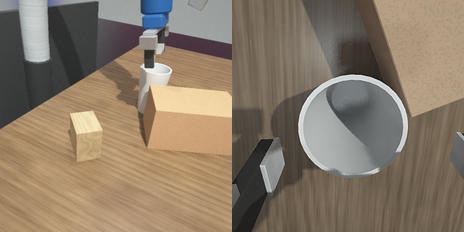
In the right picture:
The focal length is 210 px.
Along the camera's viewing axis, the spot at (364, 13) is 18 cm out.
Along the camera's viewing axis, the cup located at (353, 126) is 21 cm out.
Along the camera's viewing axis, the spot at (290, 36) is 22 cm out.
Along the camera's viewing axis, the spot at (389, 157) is 14 cm out.
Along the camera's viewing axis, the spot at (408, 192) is 28 cm out.
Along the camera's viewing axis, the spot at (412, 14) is 13 cm out.
